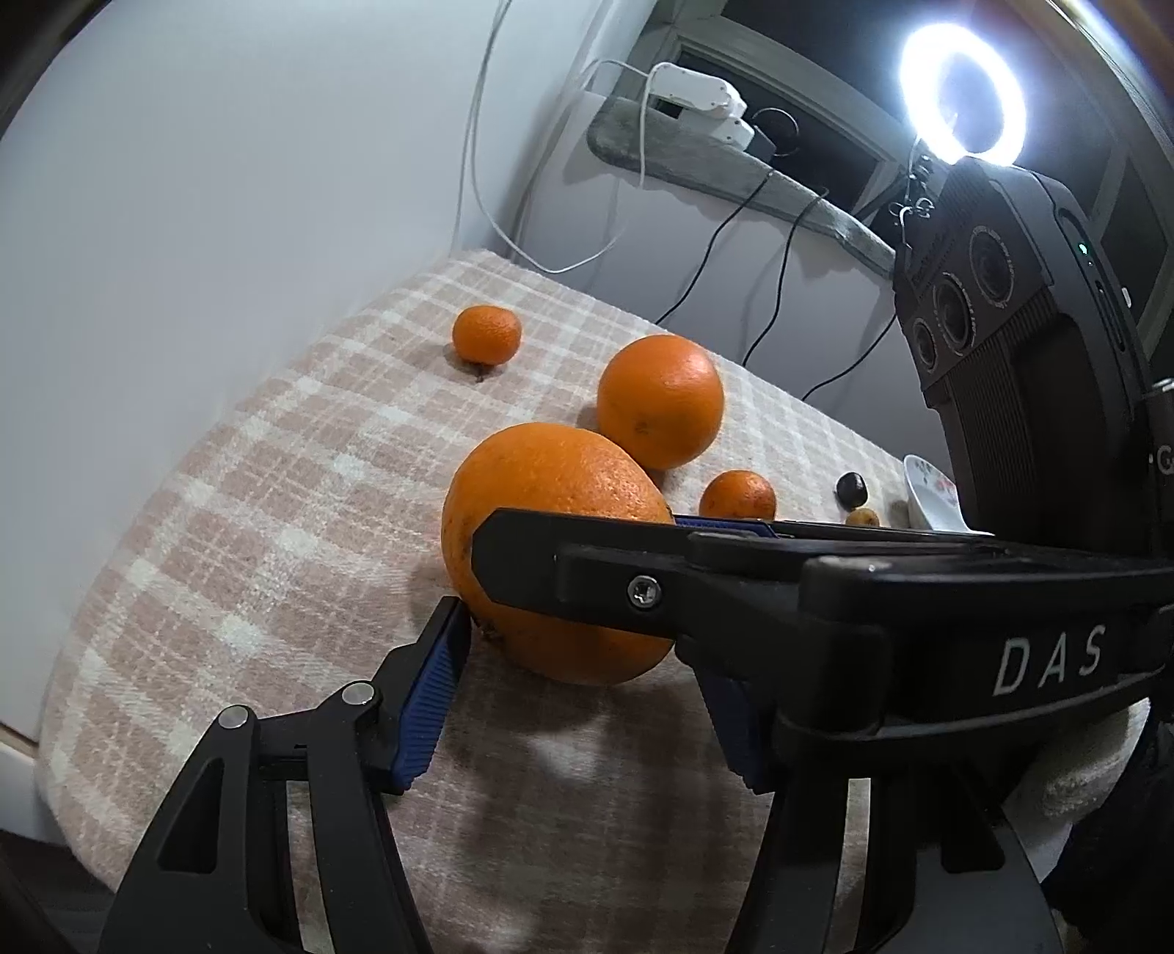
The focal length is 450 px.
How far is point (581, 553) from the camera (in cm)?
7.1
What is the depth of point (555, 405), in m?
0.241
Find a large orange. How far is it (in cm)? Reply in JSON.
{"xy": [662, 398], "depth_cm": 19.3}
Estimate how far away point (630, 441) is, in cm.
20.5
